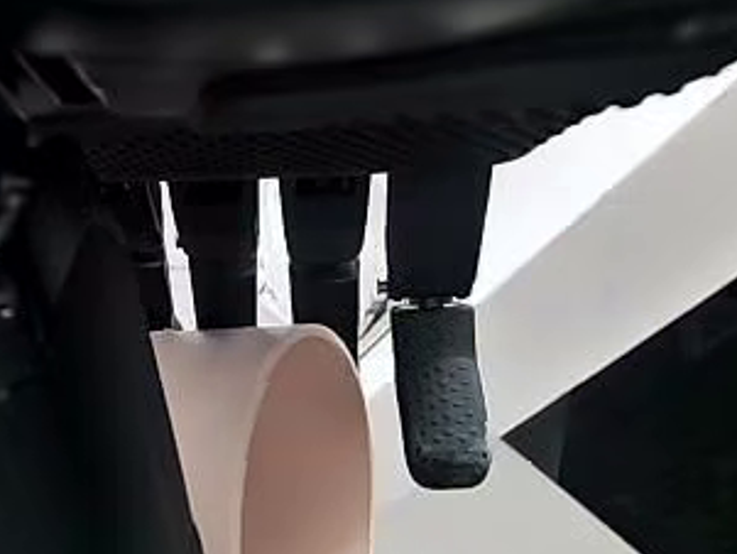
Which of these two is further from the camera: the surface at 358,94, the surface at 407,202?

The surface at 407,202

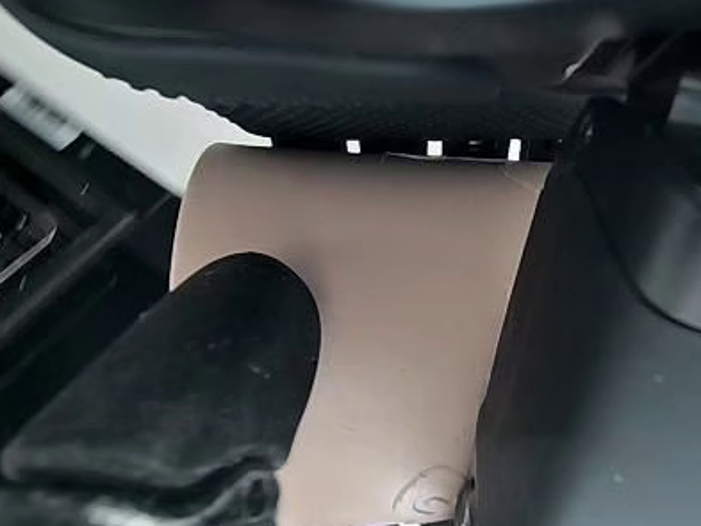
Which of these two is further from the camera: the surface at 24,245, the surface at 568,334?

The surface at 24,245

